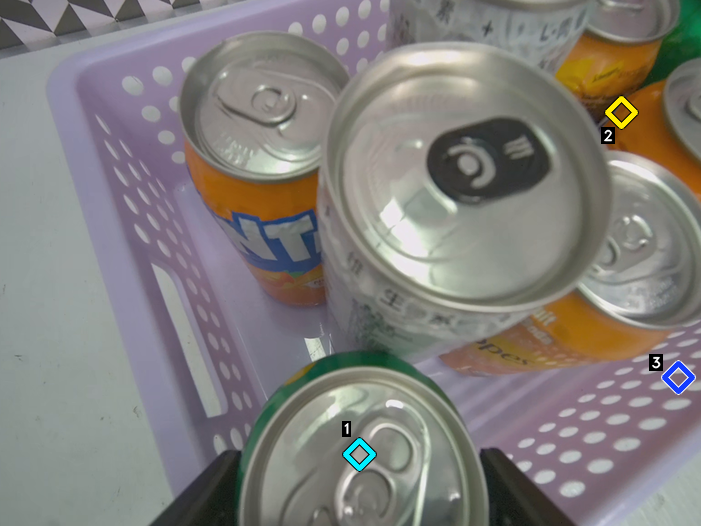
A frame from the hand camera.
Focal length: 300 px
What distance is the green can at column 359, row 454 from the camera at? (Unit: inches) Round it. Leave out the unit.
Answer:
3
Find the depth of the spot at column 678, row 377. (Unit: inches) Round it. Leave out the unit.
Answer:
6
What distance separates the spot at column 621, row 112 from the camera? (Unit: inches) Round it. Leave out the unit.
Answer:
5
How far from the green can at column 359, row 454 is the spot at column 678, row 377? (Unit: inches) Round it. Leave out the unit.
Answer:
7
